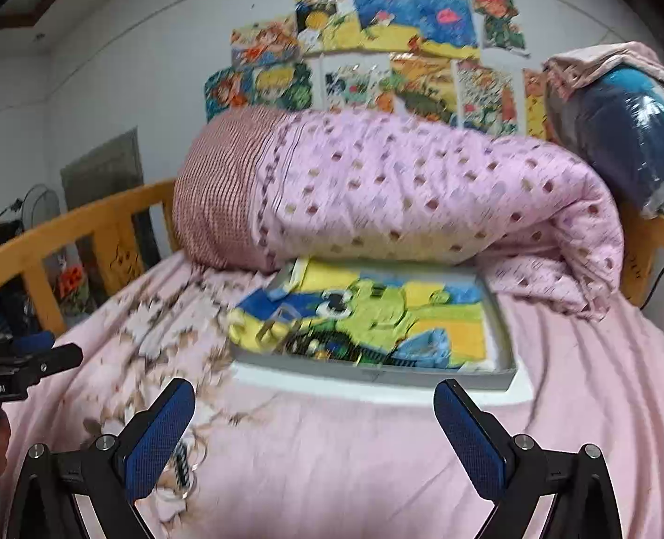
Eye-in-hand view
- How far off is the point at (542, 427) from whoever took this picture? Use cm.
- approximately 19.9 centimetres
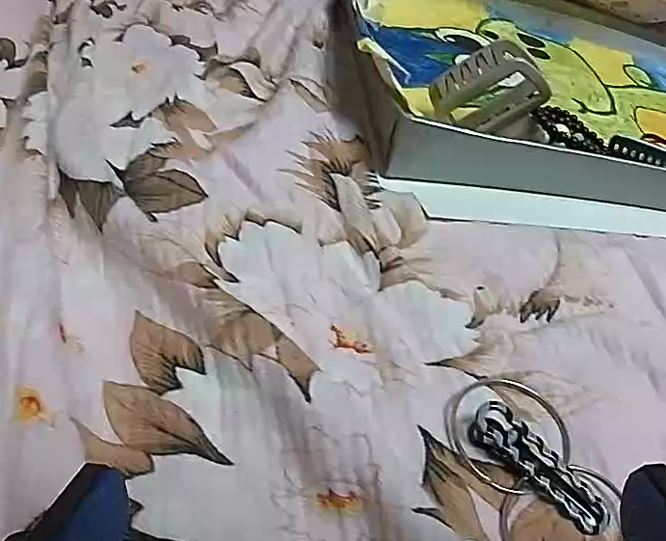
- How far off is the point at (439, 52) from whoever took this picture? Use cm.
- approximately 39.6 centimetres
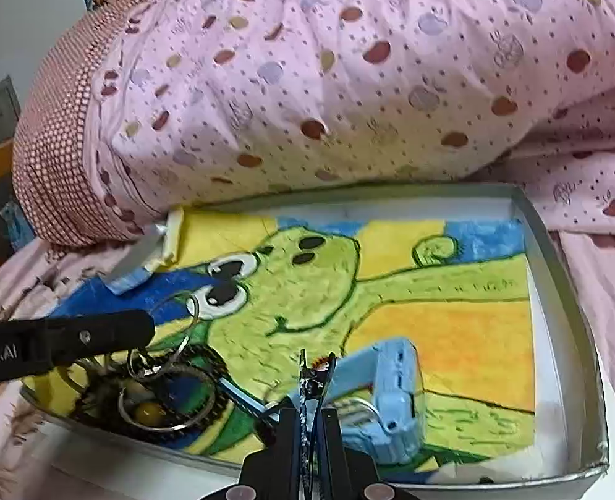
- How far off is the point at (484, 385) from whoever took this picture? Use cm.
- approximately 17.1 centimetres
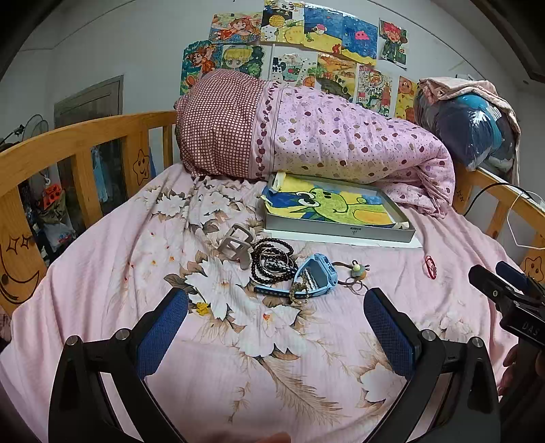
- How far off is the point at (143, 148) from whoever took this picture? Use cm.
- approximately 47.4 centimetres
